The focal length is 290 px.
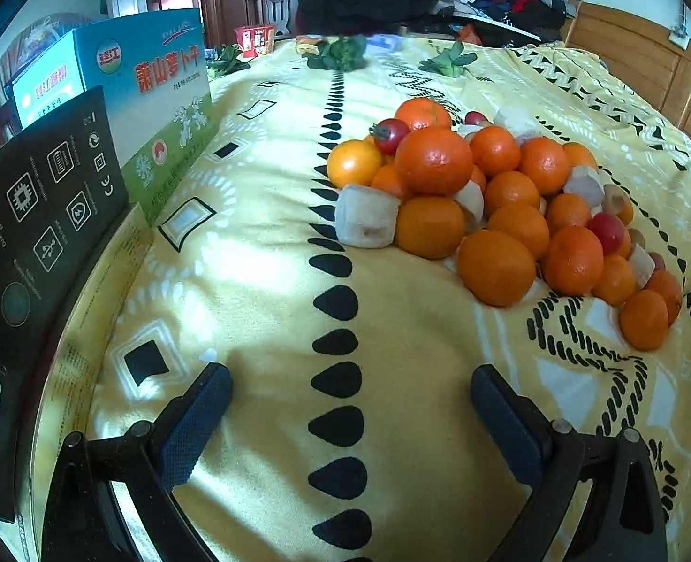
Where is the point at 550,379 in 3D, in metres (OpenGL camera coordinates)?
(0.088, -0.042, -0.096)

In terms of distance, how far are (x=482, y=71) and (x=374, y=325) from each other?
78.6 cm

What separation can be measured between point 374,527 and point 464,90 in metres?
0.524

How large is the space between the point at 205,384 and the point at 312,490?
4.9cm

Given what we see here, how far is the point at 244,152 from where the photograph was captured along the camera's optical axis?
211 mm

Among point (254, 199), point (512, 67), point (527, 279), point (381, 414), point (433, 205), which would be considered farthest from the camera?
point (512, 67)

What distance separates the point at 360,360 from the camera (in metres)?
0.107

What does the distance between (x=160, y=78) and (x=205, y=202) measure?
11.5 cm

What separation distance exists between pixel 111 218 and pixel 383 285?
15.0cm

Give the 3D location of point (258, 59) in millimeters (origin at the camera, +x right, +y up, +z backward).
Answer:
(-248, 616, -601)

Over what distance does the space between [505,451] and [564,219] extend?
15.3 cm

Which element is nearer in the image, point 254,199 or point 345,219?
point 345,219

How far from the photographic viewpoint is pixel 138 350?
10.8 cm

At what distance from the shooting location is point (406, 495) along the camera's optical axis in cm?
7.2

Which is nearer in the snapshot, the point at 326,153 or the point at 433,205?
the point at 433,205

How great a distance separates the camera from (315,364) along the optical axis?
0.106m

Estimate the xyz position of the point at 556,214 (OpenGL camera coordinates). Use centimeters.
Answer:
(14.0, 4.5, -15.1)

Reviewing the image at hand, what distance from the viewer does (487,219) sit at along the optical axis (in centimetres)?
16.9

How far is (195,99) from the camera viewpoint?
20.3cm

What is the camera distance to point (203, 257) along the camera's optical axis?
0.456 feet

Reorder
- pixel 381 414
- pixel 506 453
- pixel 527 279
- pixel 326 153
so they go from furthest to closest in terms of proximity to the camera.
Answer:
pixel 326 153 → pixel 527 279 → pixel 381 414 → pixel 506 453

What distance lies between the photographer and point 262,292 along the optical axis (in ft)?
0.408
